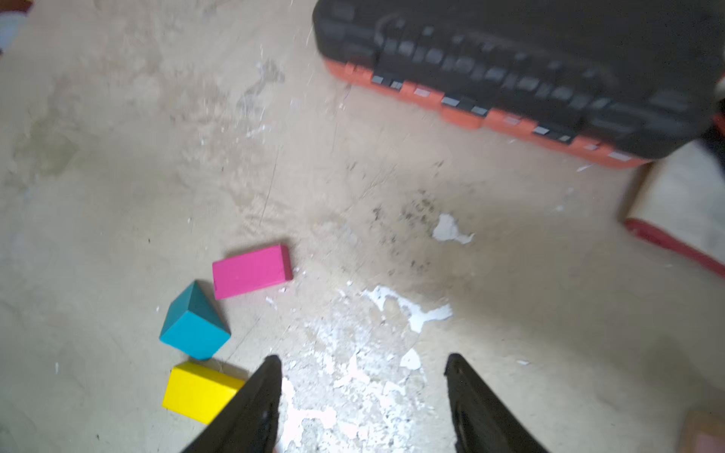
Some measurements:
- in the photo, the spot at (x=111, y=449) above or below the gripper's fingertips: below
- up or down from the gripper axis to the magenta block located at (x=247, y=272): down
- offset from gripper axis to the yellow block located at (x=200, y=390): left by 0.121 m, down by 0.105 m
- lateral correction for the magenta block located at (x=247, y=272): left by 0.089 m
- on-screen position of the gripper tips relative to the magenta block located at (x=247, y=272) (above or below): below
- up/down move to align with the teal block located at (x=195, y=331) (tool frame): down by 0.071 m
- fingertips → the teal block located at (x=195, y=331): 0.168 m
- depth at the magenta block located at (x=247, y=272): 0.206 m
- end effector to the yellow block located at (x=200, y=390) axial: 0.059 m
